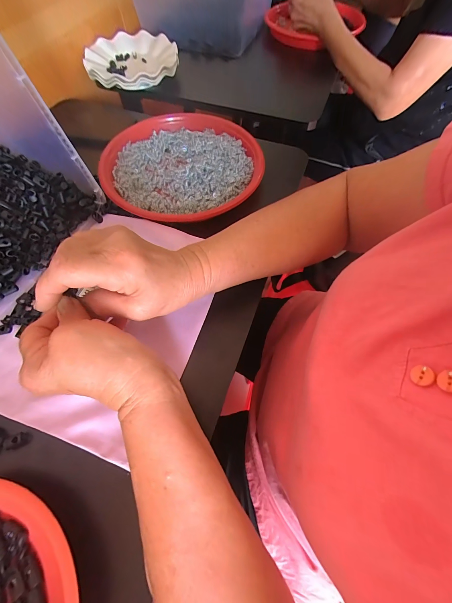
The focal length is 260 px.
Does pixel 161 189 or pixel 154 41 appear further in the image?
pixel 154 41

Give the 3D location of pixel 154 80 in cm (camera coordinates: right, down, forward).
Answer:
(-13.6, -41.9, 48.8)

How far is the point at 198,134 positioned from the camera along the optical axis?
427 millimetres

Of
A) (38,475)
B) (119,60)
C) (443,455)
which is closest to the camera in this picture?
(443,455)

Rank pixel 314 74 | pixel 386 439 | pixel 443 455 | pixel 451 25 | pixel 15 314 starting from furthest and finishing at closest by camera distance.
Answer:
pixel 314 74, pixel 451 25, pixel 15 314, pixel 386 439, pixel 443 455

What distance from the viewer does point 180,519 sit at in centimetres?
16.3

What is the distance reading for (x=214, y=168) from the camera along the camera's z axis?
1.259 ft

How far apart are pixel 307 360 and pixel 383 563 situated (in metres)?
0.133

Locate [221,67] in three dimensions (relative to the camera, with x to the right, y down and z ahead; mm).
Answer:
(-11, -571, 627)

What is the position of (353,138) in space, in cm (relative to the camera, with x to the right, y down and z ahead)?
(34.9, -44.7, 70.5)

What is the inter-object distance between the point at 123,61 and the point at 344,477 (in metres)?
0.768

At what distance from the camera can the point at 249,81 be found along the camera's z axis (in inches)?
25.49

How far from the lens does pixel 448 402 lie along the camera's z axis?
138 mm

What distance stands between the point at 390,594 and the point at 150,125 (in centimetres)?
56.3

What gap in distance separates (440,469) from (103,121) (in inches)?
28.42

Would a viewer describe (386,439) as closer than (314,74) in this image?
Yes

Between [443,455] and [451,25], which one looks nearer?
[443,455]

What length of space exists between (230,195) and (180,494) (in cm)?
34.8

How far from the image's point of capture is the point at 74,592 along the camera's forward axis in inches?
6.79

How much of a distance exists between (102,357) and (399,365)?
0.197 metres

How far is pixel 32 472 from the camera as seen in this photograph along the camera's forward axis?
0.236m

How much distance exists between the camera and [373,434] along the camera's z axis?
0.505 feet

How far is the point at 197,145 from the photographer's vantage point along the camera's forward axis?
405 millimetres
